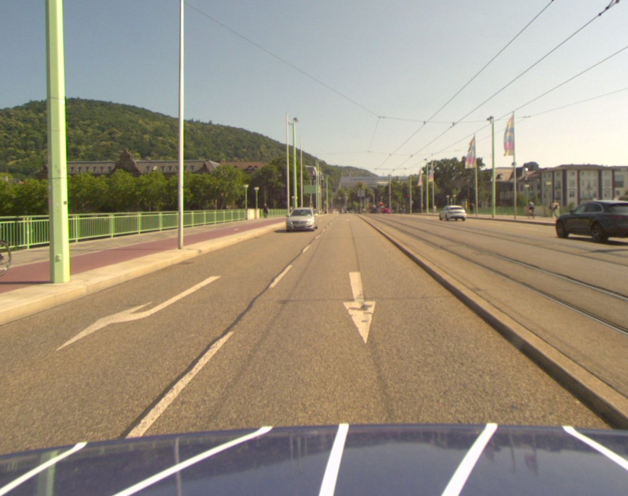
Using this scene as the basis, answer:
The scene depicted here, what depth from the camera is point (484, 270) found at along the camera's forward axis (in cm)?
967

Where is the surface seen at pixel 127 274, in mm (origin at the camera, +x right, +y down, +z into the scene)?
(-4216, 552, 10411)

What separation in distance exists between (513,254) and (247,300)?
8214 mm

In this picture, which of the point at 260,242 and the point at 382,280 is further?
the point at 260,242

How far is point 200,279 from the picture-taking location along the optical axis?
10.5 m

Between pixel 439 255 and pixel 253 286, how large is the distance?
5.73 m

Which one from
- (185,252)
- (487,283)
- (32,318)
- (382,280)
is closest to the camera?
(32,318)

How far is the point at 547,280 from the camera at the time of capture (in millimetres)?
8426

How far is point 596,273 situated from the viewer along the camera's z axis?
29.4 feet

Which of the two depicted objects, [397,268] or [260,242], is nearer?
[397,268]

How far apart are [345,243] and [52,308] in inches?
469

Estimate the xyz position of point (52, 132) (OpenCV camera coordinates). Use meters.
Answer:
(-4.74, -2.12, 8.19)

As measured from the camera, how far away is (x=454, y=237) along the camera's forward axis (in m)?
18.6

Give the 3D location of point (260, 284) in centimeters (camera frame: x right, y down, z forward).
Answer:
(-112, 75, 967)

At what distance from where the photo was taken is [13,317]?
673 centimetres

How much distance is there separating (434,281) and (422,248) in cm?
614

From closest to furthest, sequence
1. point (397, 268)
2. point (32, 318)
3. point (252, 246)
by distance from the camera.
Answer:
1. point (32, 318)
2. point (397, 268)
3. point (252, 246)

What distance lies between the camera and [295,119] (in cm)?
4525

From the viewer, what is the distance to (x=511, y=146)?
38.3 m

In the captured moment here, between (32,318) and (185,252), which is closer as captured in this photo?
(32,318)

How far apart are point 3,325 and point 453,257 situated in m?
10.1

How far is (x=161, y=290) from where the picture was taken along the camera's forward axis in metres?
9.44

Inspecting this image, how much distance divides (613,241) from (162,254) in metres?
14.9
